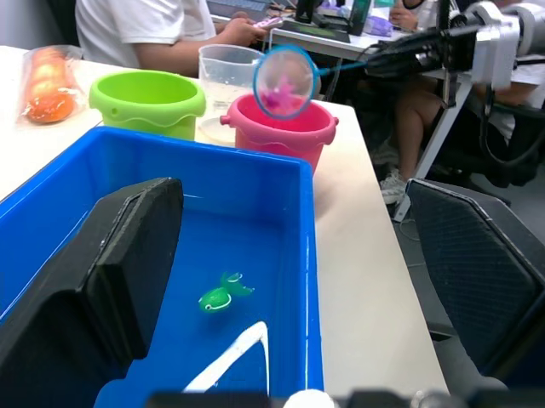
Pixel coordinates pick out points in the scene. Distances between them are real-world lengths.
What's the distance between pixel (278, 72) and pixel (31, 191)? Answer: Approx. 0.242 m
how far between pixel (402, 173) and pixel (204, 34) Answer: Approx. 1.090 m
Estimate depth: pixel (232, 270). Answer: Approx. 0.256 m
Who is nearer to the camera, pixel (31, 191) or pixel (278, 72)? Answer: Pixel (31, 191)
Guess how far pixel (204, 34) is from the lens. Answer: Approx. 0.992 m
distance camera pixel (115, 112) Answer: Approx. 0.302 m
